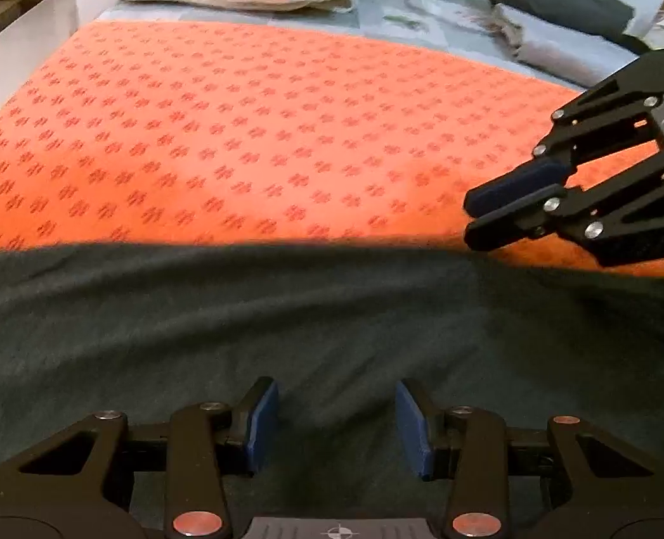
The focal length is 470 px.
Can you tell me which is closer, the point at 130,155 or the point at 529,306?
the point at 529,306

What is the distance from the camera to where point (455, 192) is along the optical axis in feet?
0.97

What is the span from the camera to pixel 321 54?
402 mm

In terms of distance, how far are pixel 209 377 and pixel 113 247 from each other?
7.9 centimetres

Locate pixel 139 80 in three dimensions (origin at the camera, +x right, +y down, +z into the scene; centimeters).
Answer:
(-15.2, -14.9, 33.2)

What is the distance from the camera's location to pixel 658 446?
0.18m

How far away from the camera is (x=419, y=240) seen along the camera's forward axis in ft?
0.85

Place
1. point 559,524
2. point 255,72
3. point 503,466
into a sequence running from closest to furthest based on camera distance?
point 559,524, point 503,466, point 255,72

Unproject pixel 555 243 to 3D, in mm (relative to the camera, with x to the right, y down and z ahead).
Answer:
(140, -17, 276)

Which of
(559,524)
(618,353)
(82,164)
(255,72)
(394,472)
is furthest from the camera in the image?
(255,72)

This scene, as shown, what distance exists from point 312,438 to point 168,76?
30.4 cm

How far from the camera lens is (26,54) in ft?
6.22

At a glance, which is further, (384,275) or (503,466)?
(384,275)

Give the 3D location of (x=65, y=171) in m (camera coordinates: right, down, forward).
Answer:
(-0.163, -0.060, 0.254)

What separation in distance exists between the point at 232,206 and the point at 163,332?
9.8 cm

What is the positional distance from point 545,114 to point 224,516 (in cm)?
44.5

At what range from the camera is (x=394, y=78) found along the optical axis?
39.0 cm

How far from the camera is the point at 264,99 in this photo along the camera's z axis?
0.33 metres

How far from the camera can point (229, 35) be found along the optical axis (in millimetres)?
407

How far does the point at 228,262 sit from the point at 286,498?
0.10 meters

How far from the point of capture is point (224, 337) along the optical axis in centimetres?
18.4

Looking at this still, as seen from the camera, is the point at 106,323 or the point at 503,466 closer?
the point at 503,466

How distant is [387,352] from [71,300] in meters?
0.14
